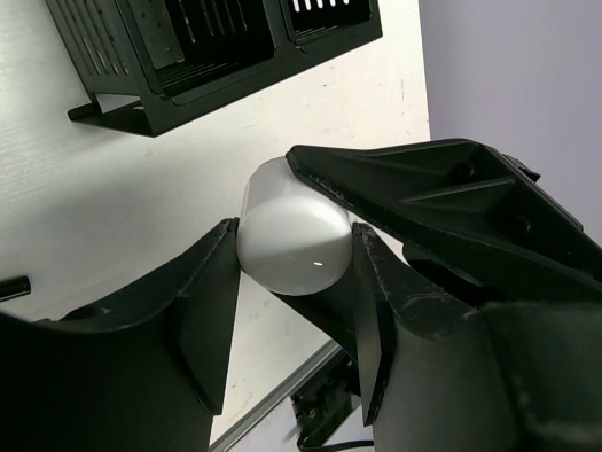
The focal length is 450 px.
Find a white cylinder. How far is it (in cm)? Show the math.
Location: (291, 246)
Opposite edges: (244, 197), (338, 279)
Size in pixels = √((338 − 244)² + (279 − 197)²) = 125 px
Real size ≈ 3.9 cm
Distance = focal length × real size / size in pixels = 450 × 3.9 / 125 = 14.0 cm
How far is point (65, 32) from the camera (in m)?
0.279
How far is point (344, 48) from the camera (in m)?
0.300
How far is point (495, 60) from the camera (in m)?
0.587
